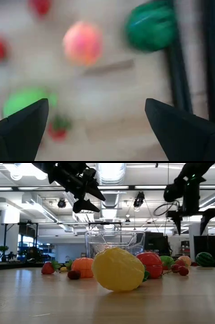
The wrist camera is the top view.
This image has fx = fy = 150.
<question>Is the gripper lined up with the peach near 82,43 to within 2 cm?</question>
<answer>No</answer>
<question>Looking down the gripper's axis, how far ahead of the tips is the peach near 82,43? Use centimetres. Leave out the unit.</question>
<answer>9.3</answer>
